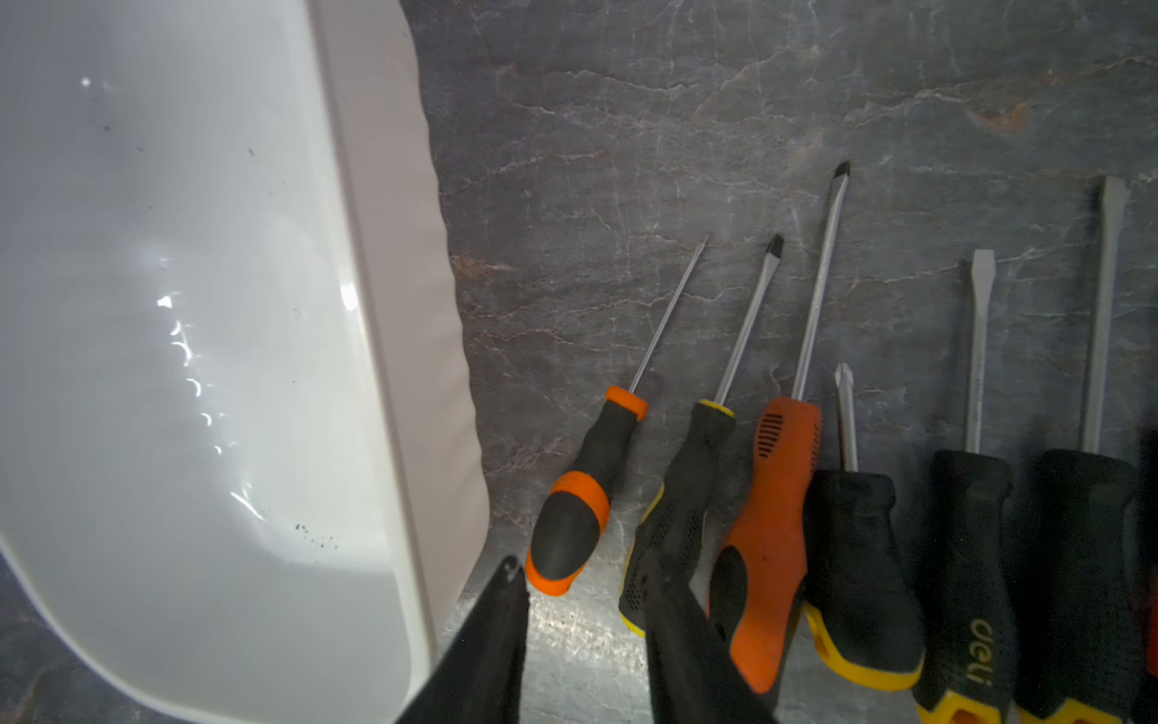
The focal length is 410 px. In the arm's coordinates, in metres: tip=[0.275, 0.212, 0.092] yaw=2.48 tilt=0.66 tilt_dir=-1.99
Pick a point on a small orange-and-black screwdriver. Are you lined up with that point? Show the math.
Small orange-and-black screwdriver: at (588, 489)
Where the gripper would land, going straight down: (618, 515)
Error right in the picture ≈ -0.009 m
Error up in the picture ≈ 0.012 m
Picture right, in the arm's axes = (cos(yaw), sin(yaw)) = (cos(2.48), sin(2.48)) = (-0.789, 0.614)
Picture up, in the arm's axes = (-sin(yaw), cos(yaw)) = (-0.614, -0.789)
Move = error right · picture right + error up · picture up = -0.009 · (-0.789, 0.614) + 0.012 · (-0.614, -0.789) = (0.000, -0.015) m
Goal = tip + move = (0.275, 0.212) + (0.000, -0.015) = (0.275, 0.197) m
Length of the move = √(0.000² + (-0.015)²) = 0.015 m
Lined up (within 0.02 m)? 0.015 < 0.02, so yes
